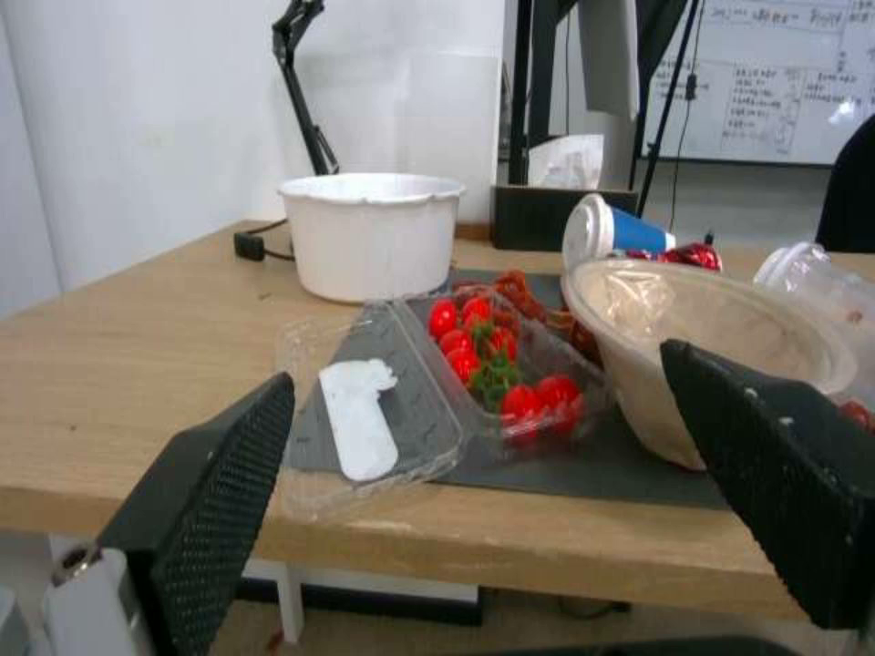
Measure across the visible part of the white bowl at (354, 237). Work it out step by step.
Actual size ≈ 18.5 cm
Opposite edges: (293, 243), (454, 228)
Size in the image = sqrt((454 - 293)^2 + (243 - 228)^2) = 162 px
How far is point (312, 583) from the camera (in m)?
1.101
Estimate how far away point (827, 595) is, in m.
0.072
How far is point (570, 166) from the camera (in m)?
0.756
